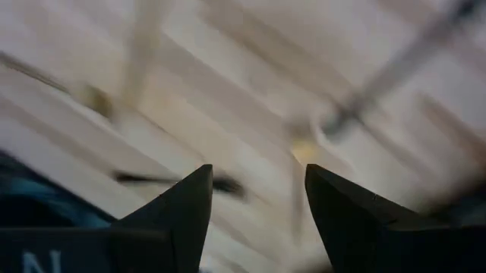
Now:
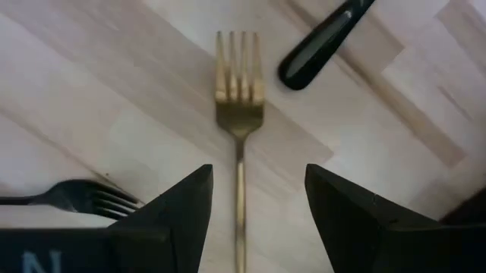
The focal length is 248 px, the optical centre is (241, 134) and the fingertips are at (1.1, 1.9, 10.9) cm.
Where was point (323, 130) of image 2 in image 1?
[345, 154]
